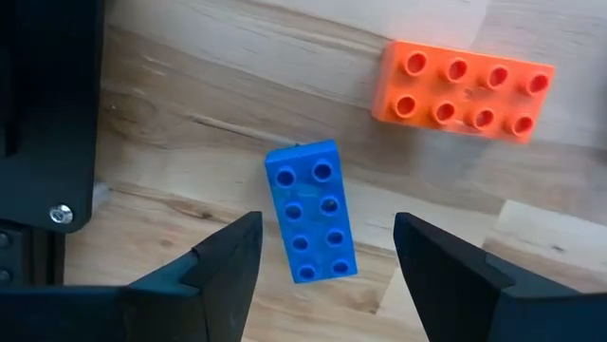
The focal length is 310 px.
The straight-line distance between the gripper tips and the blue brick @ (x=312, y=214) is 30 millimeters.
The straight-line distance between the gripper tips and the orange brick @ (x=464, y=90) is 75 millimeters.
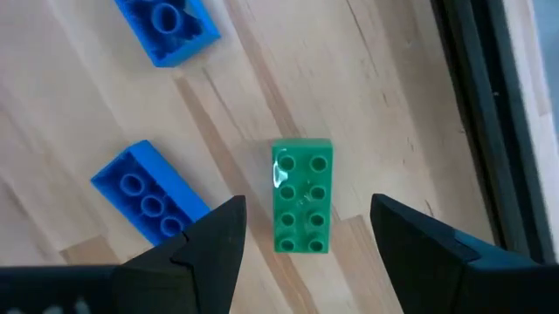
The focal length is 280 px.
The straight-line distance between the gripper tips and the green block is 41 millimeters.
